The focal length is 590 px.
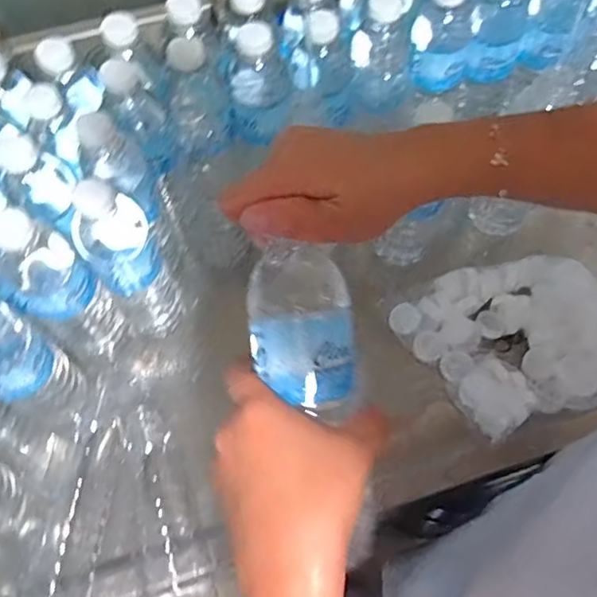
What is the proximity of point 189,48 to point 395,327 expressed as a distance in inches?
13.12

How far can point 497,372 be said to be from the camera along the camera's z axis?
0.570m

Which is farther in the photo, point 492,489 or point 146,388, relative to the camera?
point 146,388

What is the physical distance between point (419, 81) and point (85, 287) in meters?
0.394

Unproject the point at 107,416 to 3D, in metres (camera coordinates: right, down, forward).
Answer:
(-0.188, 0.118, 0.578)

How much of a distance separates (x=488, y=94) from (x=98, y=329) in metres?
0.507

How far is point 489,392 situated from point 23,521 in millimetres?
462

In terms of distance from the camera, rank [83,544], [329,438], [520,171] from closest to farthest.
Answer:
1. [329,438]
2. [520,171]
3. [83,544]

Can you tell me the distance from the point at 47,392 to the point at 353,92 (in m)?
0.422

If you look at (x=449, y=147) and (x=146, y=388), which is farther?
(x=146, y=388)

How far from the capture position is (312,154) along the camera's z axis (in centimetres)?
32.6

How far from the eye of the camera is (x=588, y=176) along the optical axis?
356mm

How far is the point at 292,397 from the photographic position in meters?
0.318

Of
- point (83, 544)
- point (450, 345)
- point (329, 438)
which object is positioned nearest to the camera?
point (329, 438)

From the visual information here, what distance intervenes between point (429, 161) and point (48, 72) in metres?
0.382

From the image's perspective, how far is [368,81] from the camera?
1.990ft

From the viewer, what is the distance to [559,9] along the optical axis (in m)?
0.614

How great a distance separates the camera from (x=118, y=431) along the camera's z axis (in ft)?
1.874

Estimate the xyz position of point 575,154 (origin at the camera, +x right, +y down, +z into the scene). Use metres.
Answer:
(0.161, -0.082, 0.347)

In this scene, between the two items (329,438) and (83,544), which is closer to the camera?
(329,438)

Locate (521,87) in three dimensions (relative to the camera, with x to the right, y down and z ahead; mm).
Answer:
(251, -234, 677)

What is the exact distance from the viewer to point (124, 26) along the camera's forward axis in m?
0.563

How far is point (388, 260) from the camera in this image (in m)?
0.650
